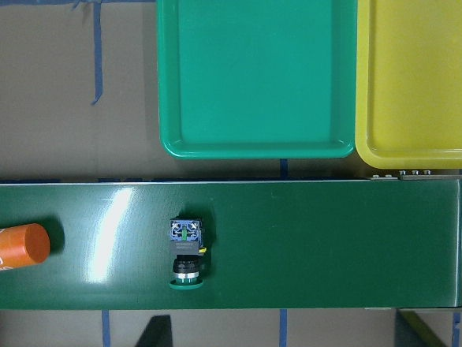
1. Test item: indicate whether the orange cylinder is located left or right of the gripper.
left
2. how much further forward from fingertips to the orange cylinder
Report lengths in centimetres. Just the number.
23.9
